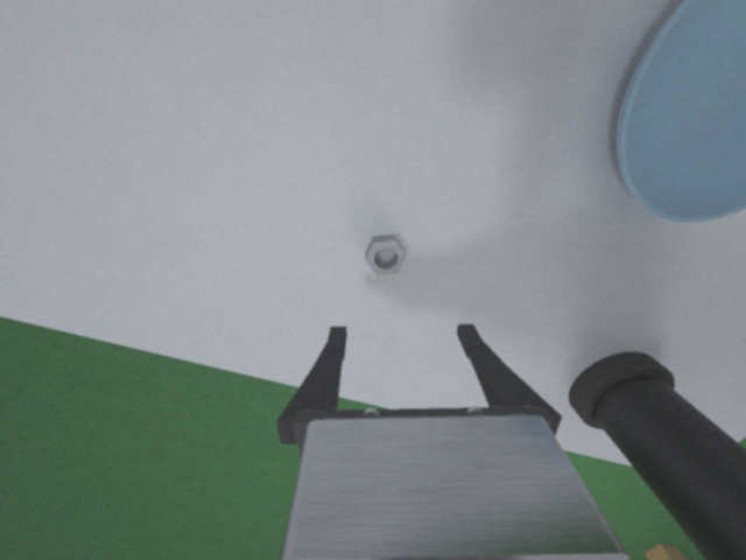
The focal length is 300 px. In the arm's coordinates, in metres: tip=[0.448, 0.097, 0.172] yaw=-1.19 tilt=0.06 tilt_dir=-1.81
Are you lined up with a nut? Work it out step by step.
Nut: pixel (389, 264)
Going straight down, the gripper lands at: (388, 273)
Gap right in the image ~ 0.001 m
Gap up in the image ~ 0.010 m
Image right, in the arm's axes = (cos(yaw), sin(yaw)) = (cos(-1.19), sin(-1.19)) = (0.372, -0.928)
Image up, in the arm's axes = (-sin(yaw), cos(yaw)) = (0.928, 0.372)
Move = gap right * image right + gap up * image up = 0.001 * (0.372, -0.928) + 0.010 * (0.928, 0.372) = (0.010, 0.003) m
Goal = tip + move = (0.448, 0.097) + (0.010, 0.003) = (0.458, 0.100) m
Length of the move = sqrt(0.010**2 + 0.003**2) = 0.010 m
Lined up (within 0.02 m)? 0.010 < 0.02, so yes
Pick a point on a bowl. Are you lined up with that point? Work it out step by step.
Bowl: pixel (689, 116)
Going straight down, the gripper lands at: (388, 273)
Gap right in the image ~ 0.188 m
Gap up in the image ~ 0.104 m
Image right, in the arm's axes = (cos(yaw), sin(yaw)) = (cos(-1.19), sin(-1.19)) = (0.372, -0.928)
Image up, in the arm's axes = (-sin(yaw), cos(yaw)) = (0.928, 0.372)
Move = gap right * image right + gap up * image up = 0.188 * (0.372, -0.928) + 0.104 * (0.928, 0.372) = (0.166, -0.136) m
Goal = tip + move = (0.448, 0.097) + (0.166, -0.136) = (0.614, -0.039) m
Length of the move = sqrt(0.166**2 + (-0.136)**2) = 0.215 m
Lined up (within 0.02 m)? 0.215 >= 0.02, so no
